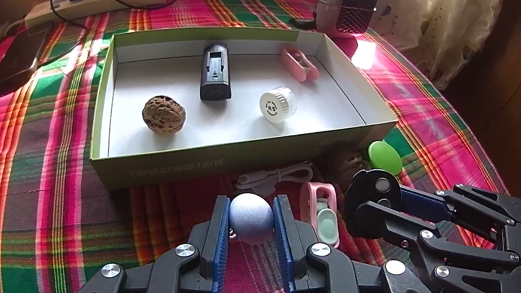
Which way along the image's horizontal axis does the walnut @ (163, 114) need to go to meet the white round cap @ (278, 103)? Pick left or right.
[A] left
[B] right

[B]

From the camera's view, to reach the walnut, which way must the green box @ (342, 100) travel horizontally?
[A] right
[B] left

[B]

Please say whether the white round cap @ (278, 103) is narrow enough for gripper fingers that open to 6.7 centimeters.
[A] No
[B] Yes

[B]

